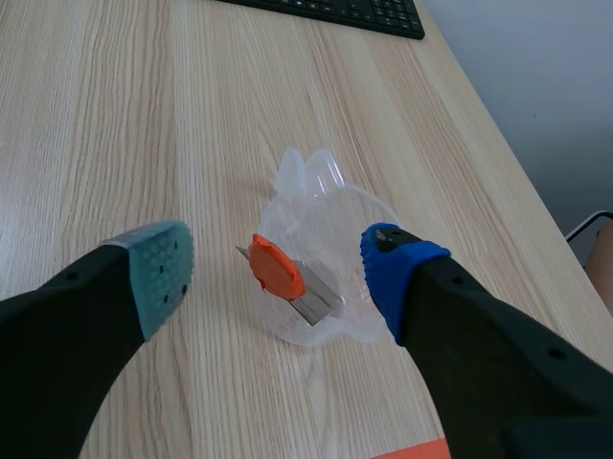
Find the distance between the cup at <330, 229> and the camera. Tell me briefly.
27 cm or so.

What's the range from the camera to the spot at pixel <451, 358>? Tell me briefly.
I'd say 9 cm.

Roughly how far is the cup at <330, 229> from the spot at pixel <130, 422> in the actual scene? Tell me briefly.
About 17 cm.

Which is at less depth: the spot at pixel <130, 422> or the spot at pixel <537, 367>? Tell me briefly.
Looks like the spot at pixel <537, 367>.

